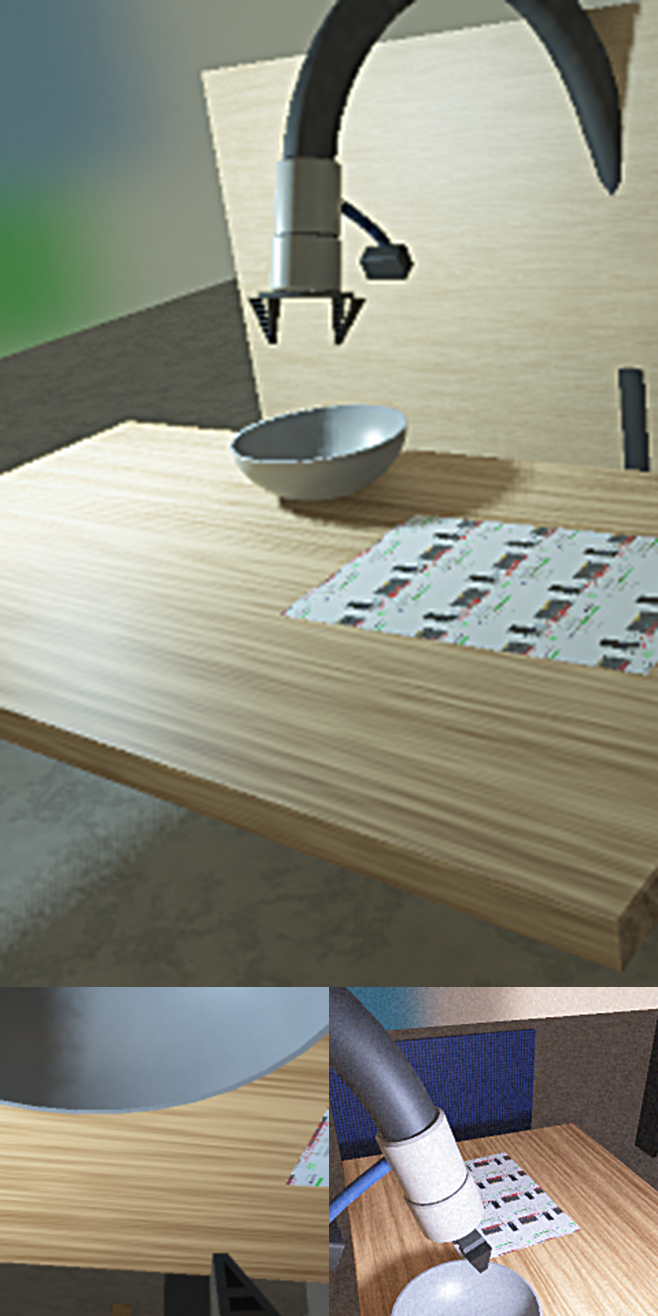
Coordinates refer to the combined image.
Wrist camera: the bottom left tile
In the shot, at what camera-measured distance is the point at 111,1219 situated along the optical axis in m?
0.49

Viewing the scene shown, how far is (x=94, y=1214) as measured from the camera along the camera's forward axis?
18.80 inches

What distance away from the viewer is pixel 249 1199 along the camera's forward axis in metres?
0.45

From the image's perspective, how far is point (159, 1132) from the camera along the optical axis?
372 mm

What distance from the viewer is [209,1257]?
1.821 ft

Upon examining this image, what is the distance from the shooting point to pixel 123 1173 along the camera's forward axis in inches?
16.48

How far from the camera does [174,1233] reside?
50.8cm

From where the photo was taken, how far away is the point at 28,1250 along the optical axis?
0.55 metres

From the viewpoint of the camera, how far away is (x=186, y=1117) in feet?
1.17
